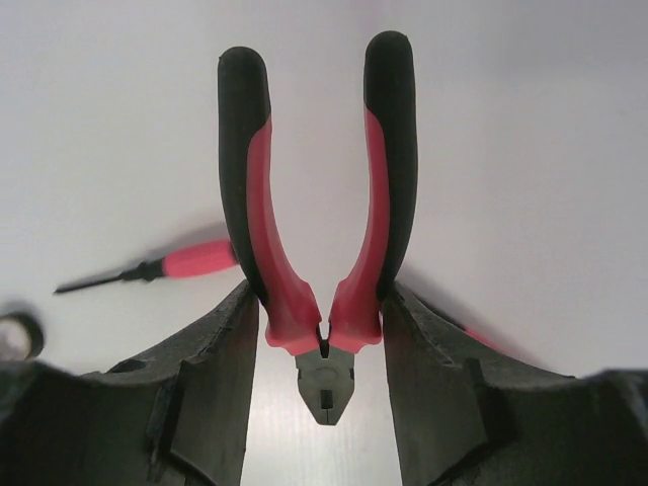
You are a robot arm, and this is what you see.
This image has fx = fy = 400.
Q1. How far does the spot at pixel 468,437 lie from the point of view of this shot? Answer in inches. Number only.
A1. 2.4

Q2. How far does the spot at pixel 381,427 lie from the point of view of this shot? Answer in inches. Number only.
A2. 11.6

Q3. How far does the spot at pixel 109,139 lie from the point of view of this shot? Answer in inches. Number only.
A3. 11.3

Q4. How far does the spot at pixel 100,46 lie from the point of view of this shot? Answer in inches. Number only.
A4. 11.0

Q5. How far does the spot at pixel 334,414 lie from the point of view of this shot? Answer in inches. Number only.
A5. 6.8

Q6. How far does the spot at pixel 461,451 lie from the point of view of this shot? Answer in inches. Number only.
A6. 2.6

